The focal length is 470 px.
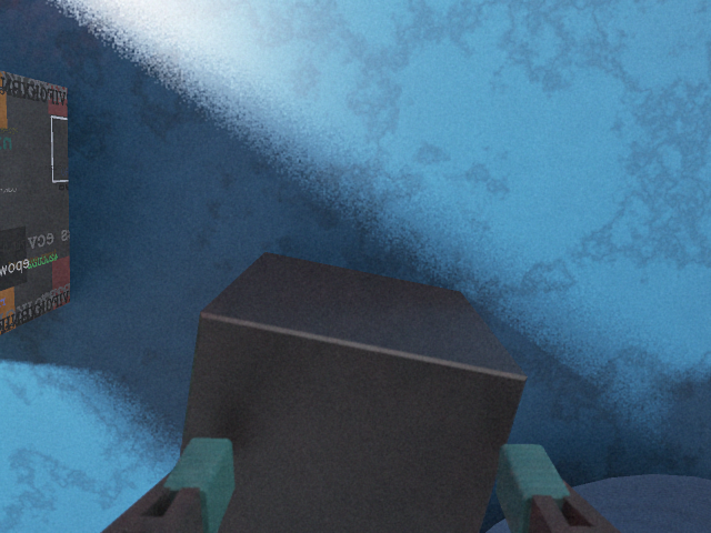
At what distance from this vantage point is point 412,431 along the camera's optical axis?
4.35 inches

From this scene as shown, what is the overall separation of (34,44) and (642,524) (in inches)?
11.77

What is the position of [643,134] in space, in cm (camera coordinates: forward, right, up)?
(16.8, 10.4, 4.7)

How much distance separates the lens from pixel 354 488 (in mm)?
114

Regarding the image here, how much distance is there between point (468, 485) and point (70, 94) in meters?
0.181

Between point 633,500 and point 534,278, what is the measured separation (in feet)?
0.316

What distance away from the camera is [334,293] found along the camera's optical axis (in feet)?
0.466

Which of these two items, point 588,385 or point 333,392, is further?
point 588,385

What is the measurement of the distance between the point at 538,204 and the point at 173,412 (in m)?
0.167

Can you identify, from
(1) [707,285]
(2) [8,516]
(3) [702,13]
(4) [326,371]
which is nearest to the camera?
(4) [326,371]

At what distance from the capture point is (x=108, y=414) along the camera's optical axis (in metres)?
0.194

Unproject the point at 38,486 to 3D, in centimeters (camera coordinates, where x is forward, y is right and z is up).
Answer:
(20.2, -13.7, -9.5)

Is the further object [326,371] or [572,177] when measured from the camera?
[572,177]

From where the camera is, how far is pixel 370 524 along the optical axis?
0.116 meters

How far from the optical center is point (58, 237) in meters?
0.171

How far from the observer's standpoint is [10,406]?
0.635ft

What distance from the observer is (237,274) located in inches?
7.11

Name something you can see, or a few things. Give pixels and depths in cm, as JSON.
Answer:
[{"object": "box", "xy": [351, 401], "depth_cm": 10.9}]
